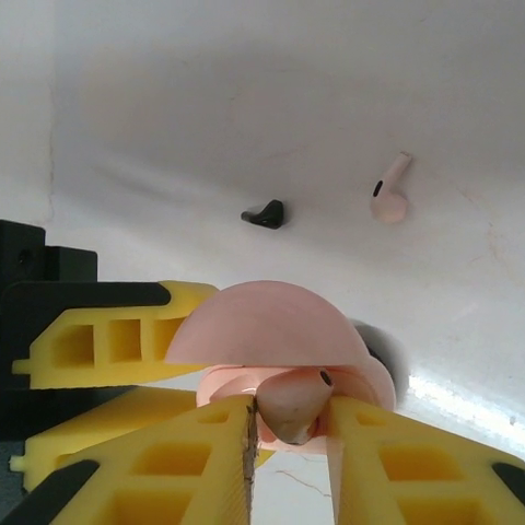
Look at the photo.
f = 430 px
is the black earbud at pixel (265, 214) farther than 20 centimeters from the gripper fingertips, measured straight-line? Return a boolean.
=> False
relative to the camera, is the black earbud at pixel (265, 214) farther or closer than the pink earbud at pixel (292, 408)?
=> Farther.
The black earbud at pixel (265, 214) doesn't move. Which direction in the frame, up or down, does the pink earbud at pixel (292, 408) have to travel to reach it?
=> Up.
